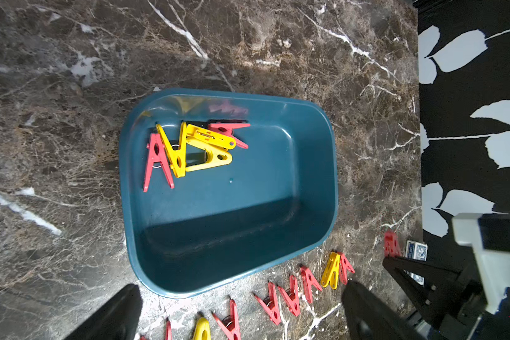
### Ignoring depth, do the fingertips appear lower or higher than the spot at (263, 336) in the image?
higher

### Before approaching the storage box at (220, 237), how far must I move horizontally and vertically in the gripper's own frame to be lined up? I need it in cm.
2 left, then 9 down

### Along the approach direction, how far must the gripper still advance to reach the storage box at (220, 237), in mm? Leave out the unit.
131

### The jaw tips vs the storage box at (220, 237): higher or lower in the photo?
lower

